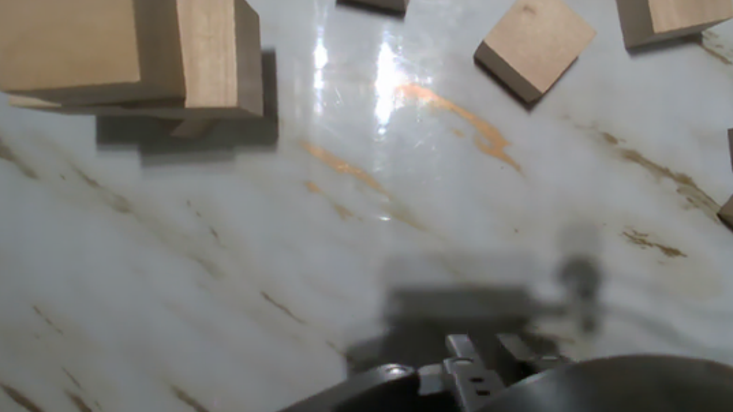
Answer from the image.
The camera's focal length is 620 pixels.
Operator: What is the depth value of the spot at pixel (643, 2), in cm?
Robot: 37.8 cm
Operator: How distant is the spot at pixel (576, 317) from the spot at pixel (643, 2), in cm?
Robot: 21.0 cm
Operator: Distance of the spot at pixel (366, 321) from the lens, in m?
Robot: 0.433 m
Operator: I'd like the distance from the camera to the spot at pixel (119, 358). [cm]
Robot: 44.0 cm
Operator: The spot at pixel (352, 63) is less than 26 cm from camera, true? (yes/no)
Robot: no
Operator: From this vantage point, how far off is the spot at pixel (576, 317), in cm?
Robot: 42.9 cm
